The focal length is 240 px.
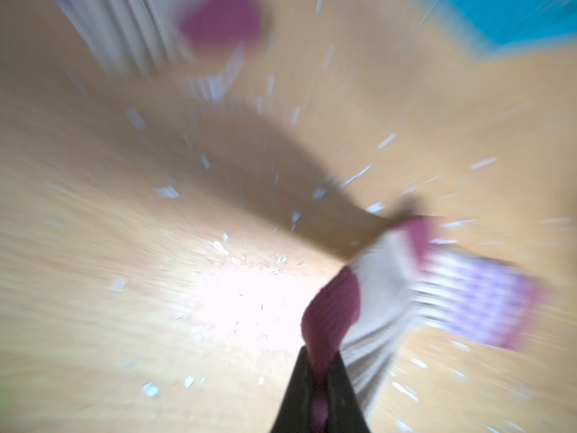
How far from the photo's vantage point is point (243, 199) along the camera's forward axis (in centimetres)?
18.1

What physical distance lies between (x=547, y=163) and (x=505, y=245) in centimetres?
9.1

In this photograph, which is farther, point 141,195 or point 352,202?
point 352,202

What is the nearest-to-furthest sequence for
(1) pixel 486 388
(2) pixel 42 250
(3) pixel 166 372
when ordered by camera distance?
(2) pixel 42 250 → (3) pixel 166 372 → (1) pixel 486 388

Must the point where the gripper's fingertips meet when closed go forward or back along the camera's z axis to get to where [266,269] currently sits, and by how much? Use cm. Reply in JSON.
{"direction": "forward", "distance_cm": 9.7}

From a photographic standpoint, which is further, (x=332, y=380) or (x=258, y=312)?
(x=258, y=312)

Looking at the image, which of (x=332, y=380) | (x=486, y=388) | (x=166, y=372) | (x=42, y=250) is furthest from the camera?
(x=486, y=388)

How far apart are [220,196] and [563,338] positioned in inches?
16.81

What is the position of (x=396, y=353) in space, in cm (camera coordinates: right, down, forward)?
(10.4, 12.3, 22.3)

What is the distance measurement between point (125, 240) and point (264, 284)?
0.323 ft

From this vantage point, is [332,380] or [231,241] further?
[231,241]

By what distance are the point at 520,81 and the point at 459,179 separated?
10.4 cm

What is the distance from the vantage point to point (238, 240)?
0.185m

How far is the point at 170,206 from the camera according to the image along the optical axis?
17.4 cm

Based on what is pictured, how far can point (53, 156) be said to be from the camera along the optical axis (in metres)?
0.159

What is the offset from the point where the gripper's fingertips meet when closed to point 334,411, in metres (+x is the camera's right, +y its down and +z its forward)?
(0.003, -0.003, -0.032)

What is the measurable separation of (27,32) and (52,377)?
0.199m

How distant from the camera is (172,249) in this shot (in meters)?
0.178

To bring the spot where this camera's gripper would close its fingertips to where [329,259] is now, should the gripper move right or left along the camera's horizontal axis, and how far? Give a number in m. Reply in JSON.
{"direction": "right", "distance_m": 0.025}

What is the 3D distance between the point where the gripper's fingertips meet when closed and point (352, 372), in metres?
0.155

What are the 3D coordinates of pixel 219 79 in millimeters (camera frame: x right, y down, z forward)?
(-45, -85, 167)

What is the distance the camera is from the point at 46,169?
0.524 ft

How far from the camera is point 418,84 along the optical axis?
7.49 inches

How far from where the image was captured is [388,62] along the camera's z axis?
18.4 centimetres

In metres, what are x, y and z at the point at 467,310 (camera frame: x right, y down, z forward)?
(0.180, 0.088, 0.227)

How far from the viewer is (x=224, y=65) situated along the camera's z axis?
0.546 feet

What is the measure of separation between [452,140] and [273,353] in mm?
232
